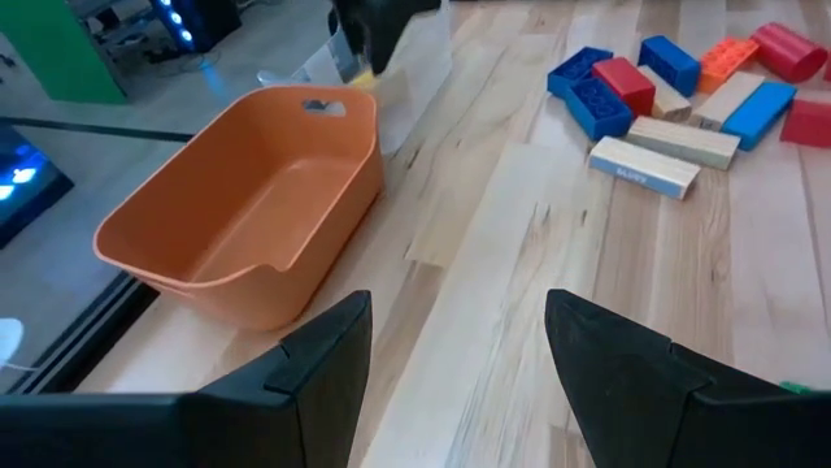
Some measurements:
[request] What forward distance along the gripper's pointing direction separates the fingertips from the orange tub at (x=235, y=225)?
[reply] I'd say 26.2 centimeters.
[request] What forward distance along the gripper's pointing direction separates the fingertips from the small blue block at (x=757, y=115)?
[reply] I'd say 24.7 centimeters.
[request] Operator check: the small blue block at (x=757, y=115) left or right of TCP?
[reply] Pretty sure it's right.
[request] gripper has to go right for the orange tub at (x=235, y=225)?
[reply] nope
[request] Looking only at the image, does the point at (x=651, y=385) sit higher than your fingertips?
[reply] Nope.
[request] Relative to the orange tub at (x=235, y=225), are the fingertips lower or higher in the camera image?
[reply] In the camera image, the fingertips appear lower than the orange tub at (x=235, y=225).
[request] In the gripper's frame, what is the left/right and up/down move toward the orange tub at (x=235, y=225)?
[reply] The sideways and vertical offset from the gripper's axis to the orange tub at (x=235, y=225) is 17.7 centimeters to the left and 6.3 centimeters down.
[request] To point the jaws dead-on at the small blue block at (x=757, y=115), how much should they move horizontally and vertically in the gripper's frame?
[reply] Go 25.7 centimeters to the right and 3.4 centimeters up.
